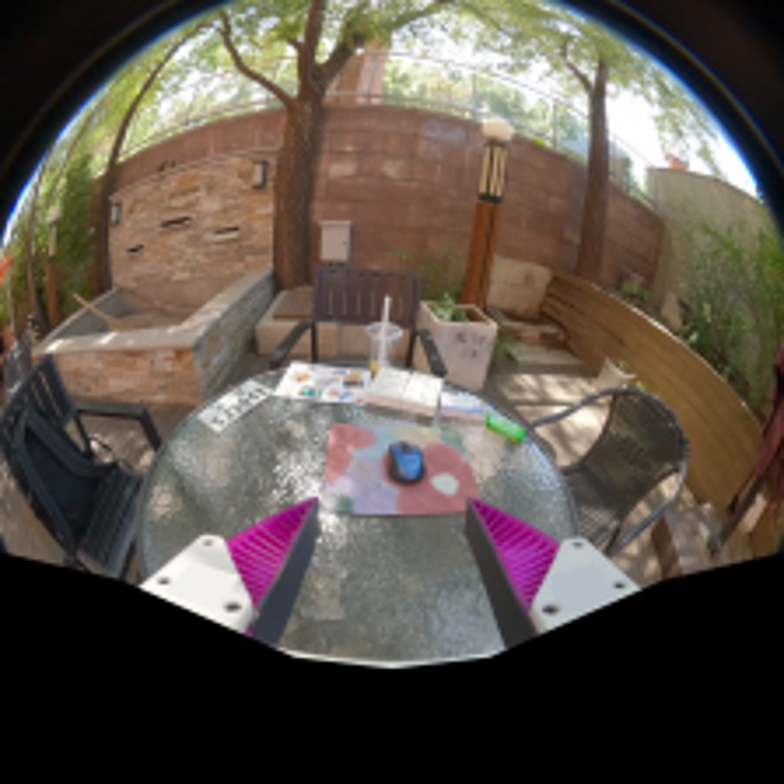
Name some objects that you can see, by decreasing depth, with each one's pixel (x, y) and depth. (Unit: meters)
square planter pot: [467, 348], 1.915 m
wooden lamp post: [495, 155], 1.630 m
metal patio chair: [348, 295], 1.295 m
metal patio chair: [642, 439], 0.768 m
colorful paper sheet: [327, 383], 0.712 m
clear plastic cup: [379, 337], 0.710 m
open book: [393, 386], 0.679 m
black and white card: [243, 397], 0.624 m
green plastic object: [502, 425], 0.617 m
colorful mouse pad: [355, 467], 0.508 m
blue computer mouse: [404, 460], 0.494 m

